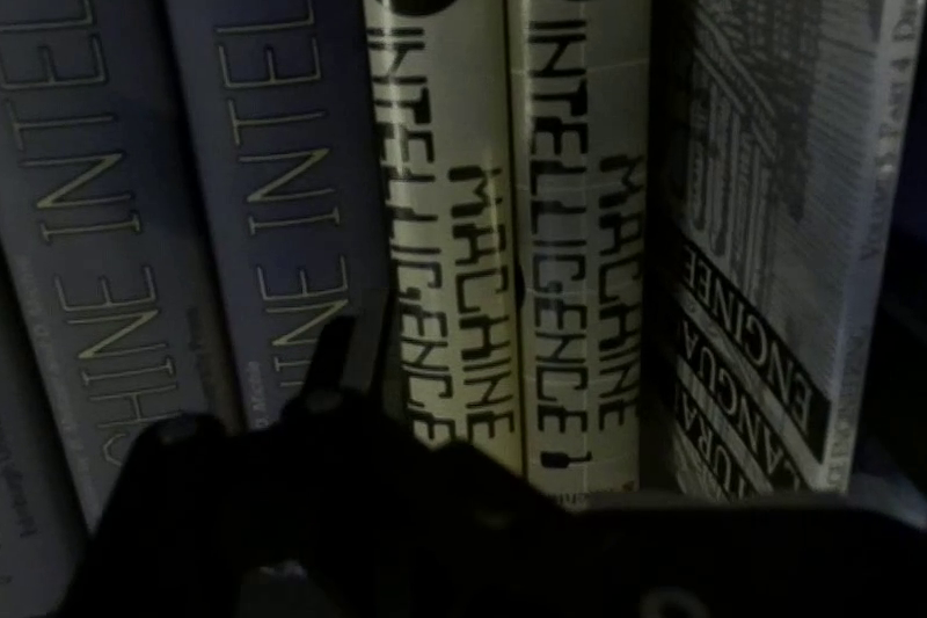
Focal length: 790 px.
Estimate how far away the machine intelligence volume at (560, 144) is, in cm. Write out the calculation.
Physical span: about 2.8 cm
Endpoints: (513, 144), (646, 144)
Span in the image = 646 - 513 = 133 px
Distance = focal length * physical span / span in the image = 790 * 2.8 / 133 = 16.6 cm
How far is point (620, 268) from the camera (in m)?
0.177
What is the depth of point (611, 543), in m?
0.080
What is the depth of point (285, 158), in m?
0.158
